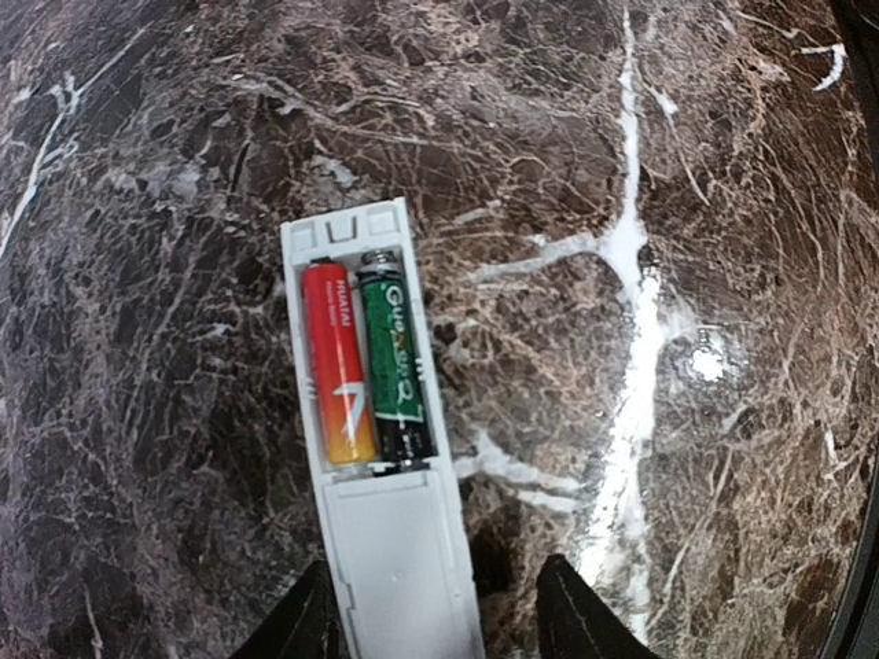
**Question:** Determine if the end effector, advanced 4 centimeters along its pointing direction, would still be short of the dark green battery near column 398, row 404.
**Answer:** no

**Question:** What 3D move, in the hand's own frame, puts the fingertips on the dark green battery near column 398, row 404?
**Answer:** left 0.8 centimeters, then up 3.5 centimeters, then forward 1.7 centimeters

